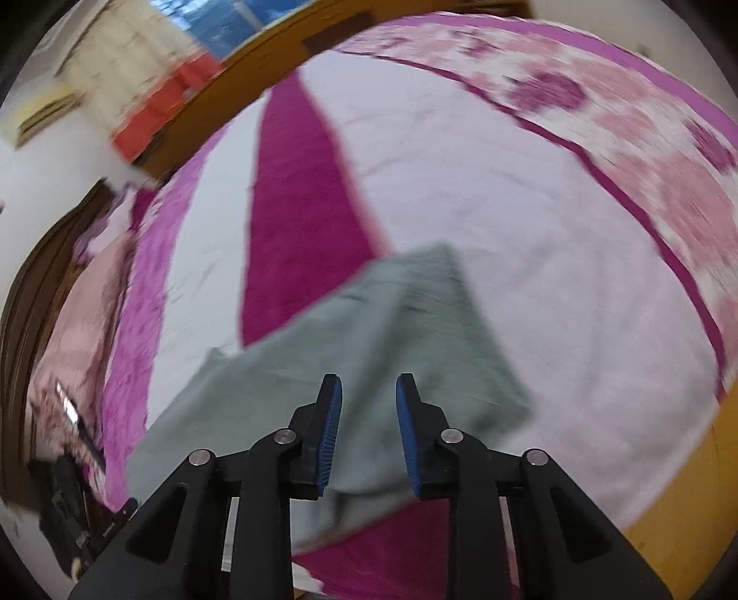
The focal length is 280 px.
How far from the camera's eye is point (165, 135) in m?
1.523

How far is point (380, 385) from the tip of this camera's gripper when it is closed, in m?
0.046

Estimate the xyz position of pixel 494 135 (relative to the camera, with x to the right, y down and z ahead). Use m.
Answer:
(0.124, -0.173, 0.222)

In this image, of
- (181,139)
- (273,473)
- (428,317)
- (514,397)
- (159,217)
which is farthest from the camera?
(181,139)

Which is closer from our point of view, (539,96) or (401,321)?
(401,321)

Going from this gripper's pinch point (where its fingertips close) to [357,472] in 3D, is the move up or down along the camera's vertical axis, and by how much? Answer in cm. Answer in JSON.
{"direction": "down", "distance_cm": 6.5}

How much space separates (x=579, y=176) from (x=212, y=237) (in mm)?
530

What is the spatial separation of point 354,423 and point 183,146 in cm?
254.7

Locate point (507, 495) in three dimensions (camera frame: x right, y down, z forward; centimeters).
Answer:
(3.9, 5.2, 6.1)

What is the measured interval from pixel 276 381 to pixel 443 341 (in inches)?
5.44

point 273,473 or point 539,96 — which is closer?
point 273,473

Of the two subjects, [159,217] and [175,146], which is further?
[175,146]

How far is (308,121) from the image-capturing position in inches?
18.06

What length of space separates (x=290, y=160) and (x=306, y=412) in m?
0.436

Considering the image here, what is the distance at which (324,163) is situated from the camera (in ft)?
1.135

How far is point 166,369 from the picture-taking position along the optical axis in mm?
356

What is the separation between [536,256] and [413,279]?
0.088 metres

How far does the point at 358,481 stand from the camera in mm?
155

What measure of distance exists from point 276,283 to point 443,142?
22.9 centimetres

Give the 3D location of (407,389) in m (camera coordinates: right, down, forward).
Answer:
(0.014, 0.030, 0.105)

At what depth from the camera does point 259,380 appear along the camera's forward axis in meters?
0.231

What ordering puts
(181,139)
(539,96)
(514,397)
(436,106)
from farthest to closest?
(181,139)
(436,106)
(539,96)
(514,397)

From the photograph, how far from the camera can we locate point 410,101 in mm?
313

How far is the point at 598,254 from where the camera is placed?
142 millimetres

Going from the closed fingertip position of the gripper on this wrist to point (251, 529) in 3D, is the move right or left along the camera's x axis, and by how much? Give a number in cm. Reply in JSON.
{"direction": "left", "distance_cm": 2.6}

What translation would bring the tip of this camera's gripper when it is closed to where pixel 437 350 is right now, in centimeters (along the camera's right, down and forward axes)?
(4.1, -1.2, 4.0)

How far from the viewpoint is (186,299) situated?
16.00 inches
